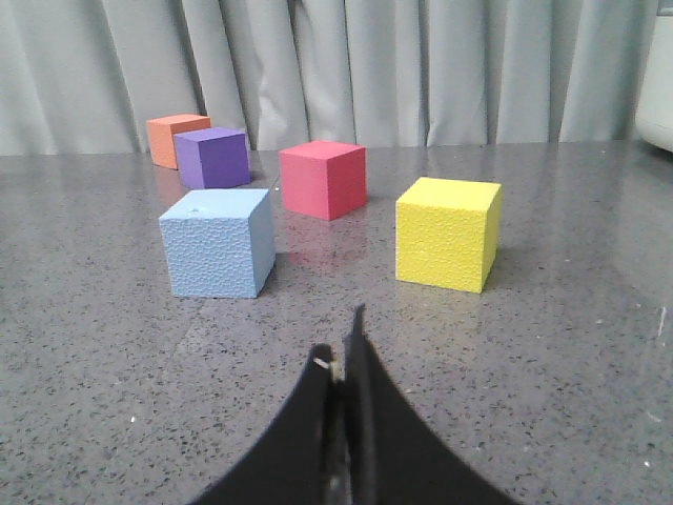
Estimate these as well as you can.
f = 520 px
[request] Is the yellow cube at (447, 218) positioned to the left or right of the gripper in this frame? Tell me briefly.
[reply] Right.
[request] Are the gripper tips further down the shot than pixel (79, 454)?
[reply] No.
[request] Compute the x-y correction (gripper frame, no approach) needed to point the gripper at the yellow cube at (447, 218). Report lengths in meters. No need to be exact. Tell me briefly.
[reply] Move 0.07m to the right and 0.03m down.
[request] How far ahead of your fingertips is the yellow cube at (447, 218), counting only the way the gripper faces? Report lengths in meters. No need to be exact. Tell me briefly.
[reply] 0.22m along the approach axis.
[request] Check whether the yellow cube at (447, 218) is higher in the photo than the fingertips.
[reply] Yes.
